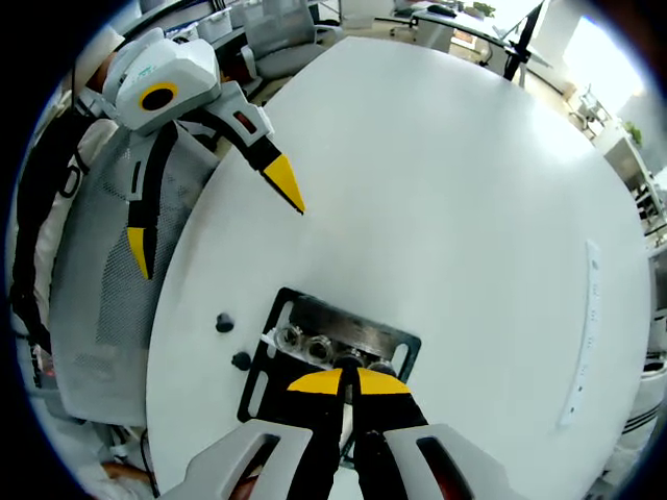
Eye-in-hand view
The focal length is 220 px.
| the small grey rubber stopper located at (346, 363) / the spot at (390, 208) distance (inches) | 6 |
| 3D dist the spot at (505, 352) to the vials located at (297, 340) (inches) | 8 |
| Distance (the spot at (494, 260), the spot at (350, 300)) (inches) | 6 |
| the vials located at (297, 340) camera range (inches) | 6 |
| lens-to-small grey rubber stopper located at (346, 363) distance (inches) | 5 |
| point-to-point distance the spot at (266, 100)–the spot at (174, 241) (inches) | 62 |
